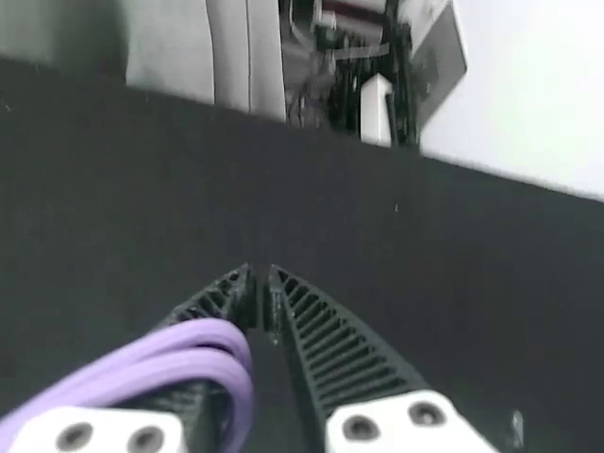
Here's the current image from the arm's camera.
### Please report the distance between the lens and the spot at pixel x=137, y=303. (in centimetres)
21.5 centimetres

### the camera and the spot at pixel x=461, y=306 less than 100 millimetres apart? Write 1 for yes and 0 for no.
0

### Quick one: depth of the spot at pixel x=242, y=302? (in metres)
0.120 metres

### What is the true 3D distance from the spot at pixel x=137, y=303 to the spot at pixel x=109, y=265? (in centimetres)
2.6 centimetres

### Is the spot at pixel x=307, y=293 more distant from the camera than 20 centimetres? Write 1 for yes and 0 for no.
0

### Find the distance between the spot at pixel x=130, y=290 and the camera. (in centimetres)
21.8 centimetres

